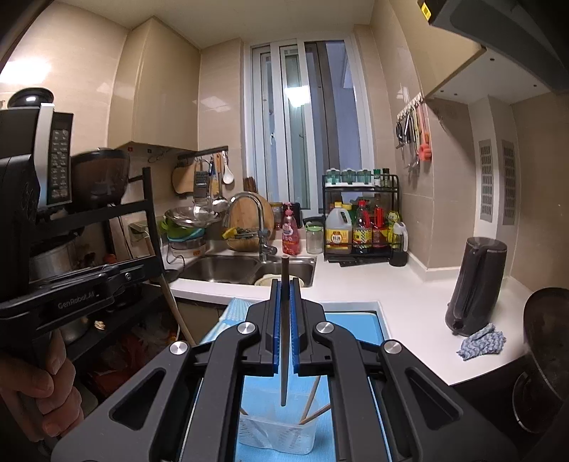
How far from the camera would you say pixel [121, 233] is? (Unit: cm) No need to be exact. 86 cm
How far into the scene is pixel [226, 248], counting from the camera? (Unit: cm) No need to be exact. 137 cm
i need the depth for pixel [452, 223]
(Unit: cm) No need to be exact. 65 cm
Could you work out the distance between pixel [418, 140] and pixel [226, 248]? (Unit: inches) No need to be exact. 48 in
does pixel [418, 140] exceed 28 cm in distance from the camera yes
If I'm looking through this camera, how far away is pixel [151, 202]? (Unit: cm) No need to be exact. 72 cm
